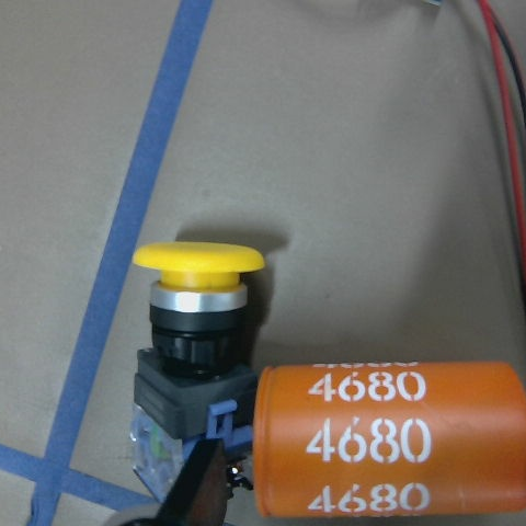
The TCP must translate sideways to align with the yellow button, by 5.3cm to the left.
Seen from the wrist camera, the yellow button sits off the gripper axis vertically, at 5.9cm up.
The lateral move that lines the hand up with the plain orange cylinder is 0.6cm to the left.
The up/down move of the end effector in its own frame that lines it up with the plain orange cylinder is 1.0cm up.
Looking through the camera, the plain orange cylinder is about 14.4cm away.
